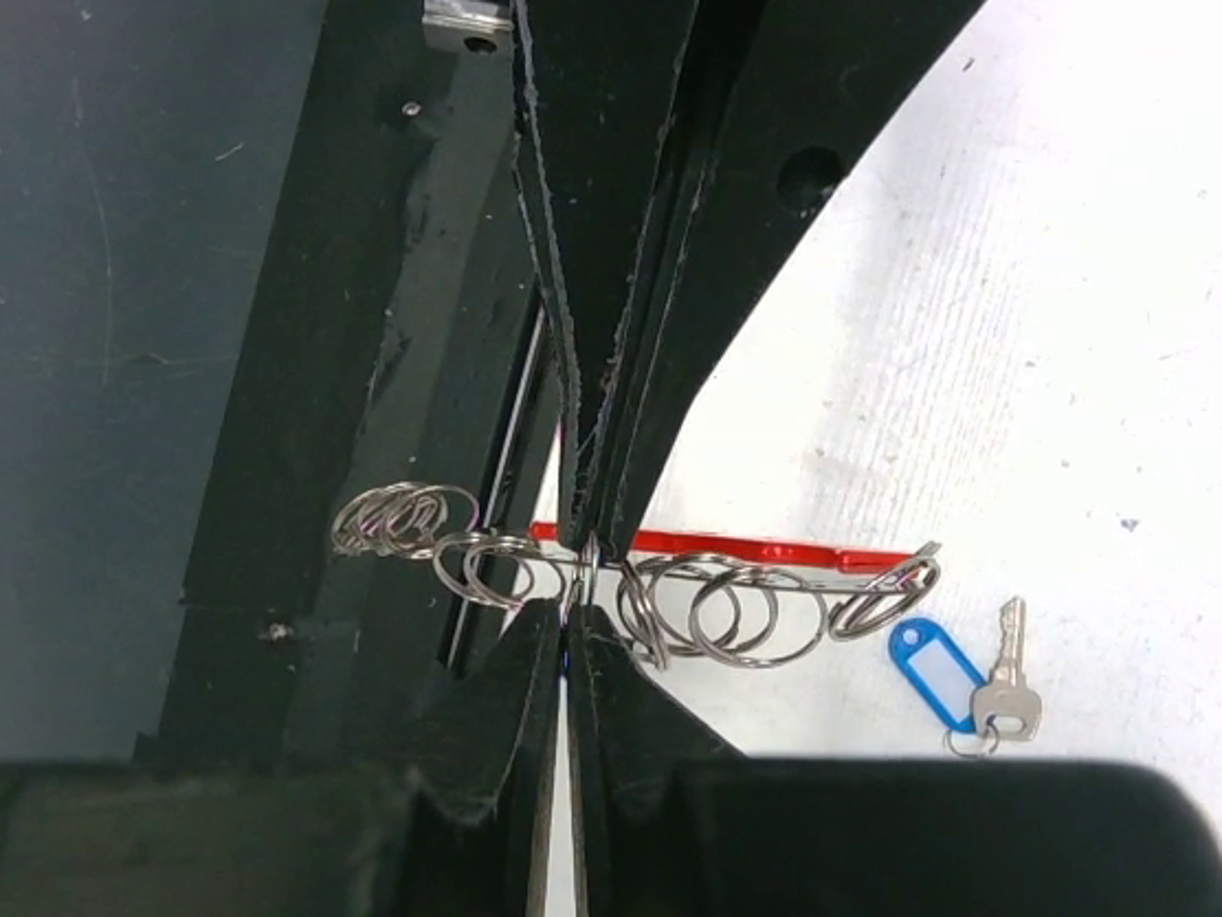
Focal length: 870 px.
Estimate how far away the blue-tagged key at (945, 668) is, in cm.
33.6
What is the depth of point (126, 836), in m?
0.03
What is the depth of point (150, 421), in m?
0.41
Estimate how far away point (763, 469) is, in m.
0.35
